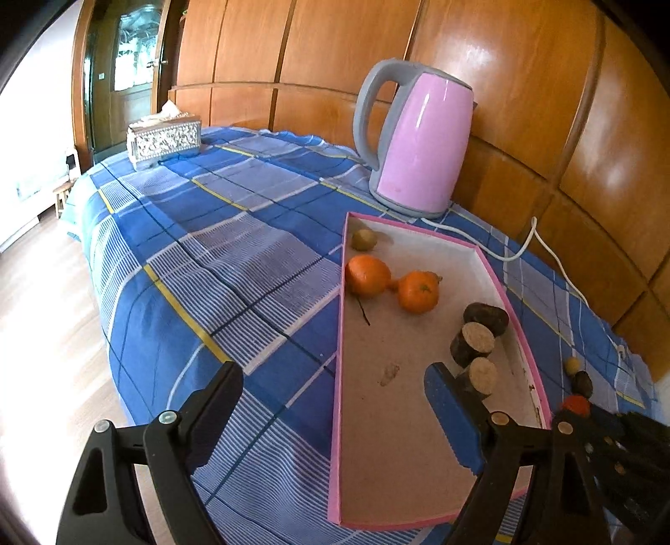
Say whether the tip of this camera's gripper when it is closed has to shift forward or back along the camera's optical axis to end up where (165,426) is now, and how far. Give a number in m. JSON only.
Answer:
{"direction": "back", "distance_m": 0.071}

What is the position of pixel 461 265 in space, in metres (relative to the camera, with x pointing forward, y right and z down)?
(0.311, 0.171, -0.035)

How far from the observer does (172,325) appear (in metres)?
0.179

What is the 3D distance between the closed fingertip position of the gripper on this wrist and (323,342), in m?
0.064

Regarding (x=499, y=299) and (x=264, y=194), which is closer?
(x=499, y=299)

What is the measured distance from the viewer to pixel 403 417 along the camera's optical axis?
0.529ft

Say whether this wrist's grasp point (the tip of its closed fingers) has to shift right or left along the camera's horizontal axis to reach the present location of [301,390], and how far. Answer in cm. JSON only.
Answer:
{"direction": "left", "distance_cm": 2.1}

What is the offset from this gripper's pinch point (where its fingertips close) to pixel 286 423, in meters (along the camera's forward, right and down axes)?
(0.016, -0.029, 0.049)

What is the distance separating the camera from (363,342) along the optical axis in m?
0.202

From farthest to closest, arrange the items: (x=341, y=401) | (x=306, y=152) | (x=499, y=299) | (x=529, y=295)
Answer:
(x=306, y=152), (x=529, y=295), (x=499, y=299), (x=341, y=401)

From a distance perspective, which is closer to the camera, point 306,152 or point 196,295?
point 196,295

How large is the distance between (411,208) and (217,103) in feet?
2.879

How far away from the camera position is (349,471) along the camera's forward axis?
130mm

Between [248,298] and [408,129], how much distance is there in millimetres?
311

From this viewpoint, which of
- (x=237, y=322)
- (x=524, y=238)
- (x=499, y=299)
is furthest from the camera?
(x=524, y=238)

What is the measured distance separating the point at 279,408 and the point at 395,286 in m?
0.156

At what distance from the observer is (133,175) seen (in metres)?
0.364

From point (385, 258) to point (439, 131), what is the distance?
0.211 m

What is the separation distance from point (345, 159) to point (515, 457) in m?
0.586

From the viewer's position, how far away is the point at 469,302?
0.861 feet

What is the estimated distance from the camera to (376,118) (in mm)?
493

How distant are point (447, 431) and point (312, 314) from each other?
150 millimetres

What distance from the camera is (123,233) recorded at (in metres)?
0.242

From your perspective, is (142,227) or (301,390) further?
(142,227)

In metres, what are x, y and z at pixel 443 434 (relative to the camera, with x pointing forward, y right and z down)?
(0.155, 0.081, 0.104)

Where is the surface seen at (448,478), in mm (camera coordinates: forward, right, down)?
(130, 80, 130)

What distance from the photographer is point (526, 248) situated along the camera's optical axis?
44.1cm
